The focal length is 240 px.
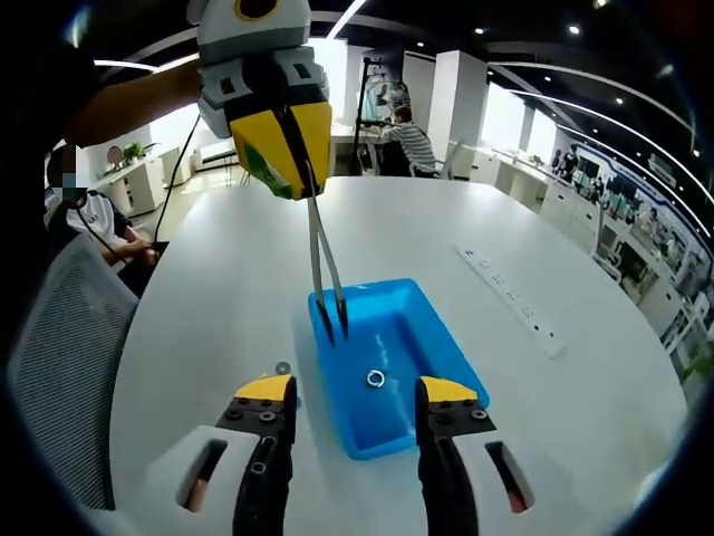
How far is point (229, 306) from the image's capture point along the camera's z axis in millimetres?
277

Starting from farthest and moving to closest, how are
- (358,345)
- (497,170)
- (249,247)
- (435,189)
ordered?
(497,170)
(435,189)
(249,247)
(358,345)

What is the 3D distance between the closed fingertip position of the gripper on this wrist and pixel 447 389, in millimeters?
51

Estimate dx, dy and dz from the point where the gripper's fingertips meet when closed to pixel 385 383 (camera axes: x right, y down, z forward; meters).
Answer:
(0.023, 0.048, 0.091)

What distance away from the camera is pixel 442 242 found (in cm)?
44.6

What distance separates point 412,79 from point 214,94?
455.3 cm

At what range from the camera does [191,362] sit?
8.05 inches

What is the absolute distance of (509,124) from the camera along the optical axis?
347.5 cm

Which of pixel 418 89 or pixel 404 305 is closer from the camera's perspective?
pixel 404 305

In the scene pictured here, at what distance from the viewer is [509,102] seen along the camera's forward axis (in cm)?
317.2

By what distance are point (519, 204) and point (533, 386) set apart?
84.6 cm

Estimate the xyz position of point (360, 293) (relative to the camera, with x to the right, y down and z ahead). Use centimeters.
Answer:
(0.3, 2.1, 25.5)

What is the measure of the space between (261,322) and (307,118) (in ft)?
0.78

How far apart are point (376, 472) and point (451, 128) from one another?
4.36 metres

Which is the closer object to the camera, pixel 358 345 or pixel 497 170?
pixel 358 345

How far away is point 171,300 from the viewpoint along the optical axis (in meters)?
0.27

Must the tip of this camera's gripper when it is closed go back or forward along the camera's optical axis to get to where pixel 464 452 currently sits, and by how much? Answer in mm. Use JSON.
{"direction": "back", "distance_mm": 76}

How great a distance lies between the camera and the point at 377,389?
21.1 cm

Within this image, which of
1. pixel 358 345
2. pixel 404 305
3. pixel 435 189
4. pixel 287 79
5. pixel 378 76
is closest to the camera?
pixel 287 79

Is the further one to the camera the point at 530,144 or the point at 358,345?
the point at 530,144

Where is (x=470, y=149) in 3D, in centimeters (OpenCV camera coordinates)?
(169.8, -188.5, 293.2)

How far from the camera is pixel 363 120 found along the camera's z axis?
1.58 metres

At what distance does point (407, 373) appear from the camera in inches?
8.92

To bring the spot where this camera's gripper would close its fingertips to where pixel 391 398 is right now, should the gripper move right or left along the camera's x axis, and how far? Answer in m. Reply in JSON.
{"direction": "right", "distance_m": 0.028}

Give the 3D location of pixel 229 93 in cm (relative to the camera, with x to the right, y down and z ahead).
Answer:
(-6.9, -9.6, 8.4)

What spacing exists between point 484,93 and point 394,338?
4826 mm

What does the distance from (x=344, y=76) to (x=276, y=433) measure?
4327mm
